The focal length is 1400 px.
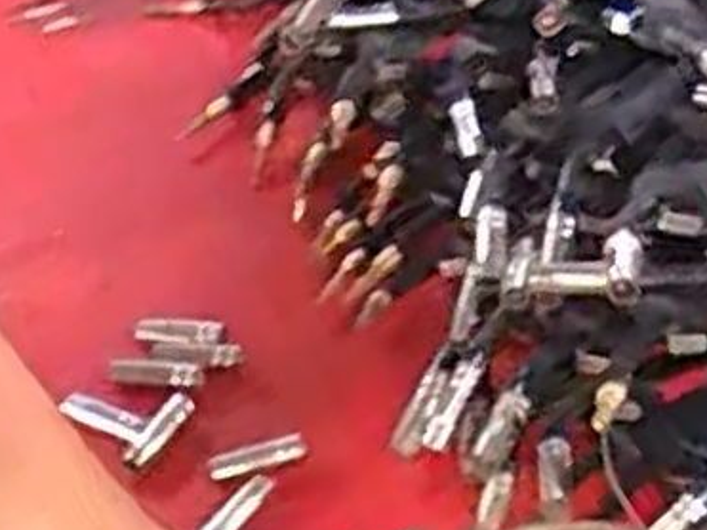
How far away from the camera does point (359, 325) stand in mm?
840

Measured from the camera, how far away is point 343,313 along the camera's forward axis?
0.848 m

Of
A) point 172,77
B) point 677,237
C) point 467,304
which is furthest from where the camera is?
point 172,77

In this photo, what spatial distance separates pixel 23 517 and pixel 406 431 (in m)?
0.386

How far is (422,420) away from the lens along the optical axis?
78.2cm

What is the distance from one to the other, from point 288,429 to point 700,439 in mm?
237

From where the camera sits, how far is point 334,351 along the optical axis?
83.9 centimetres

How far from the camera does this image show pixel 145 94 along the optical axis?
43.76 inches

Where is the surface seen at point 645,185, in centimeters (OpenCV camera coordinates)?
(16.4, -4.5, 78.0)

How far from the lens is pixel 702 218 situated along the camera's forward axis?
0.736 meters

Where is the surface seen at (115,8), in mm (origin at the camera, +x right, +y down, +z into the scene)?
(-189, -205, 1147)

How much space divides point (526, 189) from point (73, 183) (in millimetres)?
436

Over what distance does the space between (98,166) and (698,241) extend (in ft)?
1.802

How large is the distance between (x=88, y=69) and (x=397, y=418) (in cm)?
47.5

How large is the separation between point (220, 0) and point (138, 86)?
3.67 inches

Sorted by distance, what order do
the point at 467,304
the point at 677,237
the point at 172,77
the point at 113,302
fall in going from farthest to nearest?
the point at 172,77 > the point at 113,302 > the point at 467,304 > the point at 677,237

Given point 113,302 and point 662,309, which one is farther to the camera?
point 113,302

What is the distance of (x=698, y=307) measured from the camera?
726mm

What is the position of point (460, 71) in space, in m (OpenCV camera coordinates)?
(0.067, -0.122, 0.884)

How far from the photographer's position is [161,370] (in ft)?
2.797

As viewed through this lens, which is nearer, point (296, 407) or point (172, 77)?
point (296, 407)

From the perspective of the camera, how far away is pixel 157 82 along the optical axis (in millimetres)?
1109
